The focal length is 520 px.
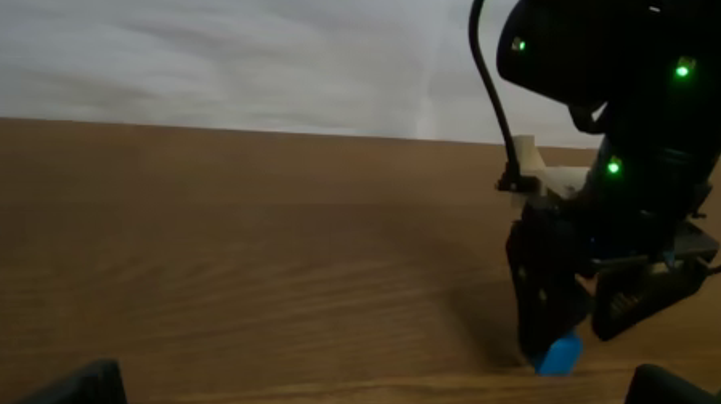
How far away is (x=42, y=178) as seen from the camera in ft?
1.553

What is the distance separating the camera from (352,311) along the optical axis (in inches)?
15.11

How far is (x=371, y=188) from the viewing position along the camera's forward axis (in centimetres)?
55.4

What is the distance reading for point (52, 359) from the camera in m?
0.309

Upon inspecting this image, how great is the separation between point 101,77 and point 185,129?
0.101 metres

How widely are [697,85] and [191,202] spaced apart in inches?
15.68

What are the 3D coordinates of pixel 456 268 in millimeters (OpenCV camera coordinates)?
(84, 58, 451)

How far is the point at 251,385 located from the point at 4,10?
452 millimetres

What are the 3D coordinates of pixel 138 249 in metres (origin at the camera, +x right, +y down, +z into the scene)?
(-0.173, 0.037, 0.410)

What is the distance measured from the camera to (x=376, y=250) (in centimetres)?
45.5

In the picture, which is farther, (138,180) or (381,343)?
(138,180)

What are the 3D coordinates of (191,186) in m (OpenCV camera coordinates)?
(-0.161, -0.015, 0.502)

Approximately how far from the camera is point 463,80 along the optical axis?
66.2cm

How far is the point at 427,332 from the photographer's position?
37.6 centimetres

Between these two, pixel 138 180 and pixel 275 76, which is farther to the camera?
pixel 275 76

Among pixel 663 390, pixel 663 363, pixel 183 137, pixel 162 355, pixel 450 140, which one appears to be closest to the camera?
pixel 663 390

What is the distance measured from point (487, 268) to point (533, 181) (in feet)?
0.427

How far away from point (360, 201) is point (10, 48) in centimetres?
38.5

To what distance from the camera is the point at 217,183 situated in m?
0.515

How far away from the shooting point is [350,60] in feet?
2.025

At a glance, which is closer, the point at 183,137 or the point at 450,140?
the point at 183,137

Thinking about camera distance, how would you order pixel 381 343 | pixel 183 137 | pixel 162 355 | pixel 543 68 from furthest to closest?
1. pixel 183 137
2. pixel 381 343
3. pixel 162 355
4. pixel 543 68

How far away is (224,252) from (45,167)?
211 mm
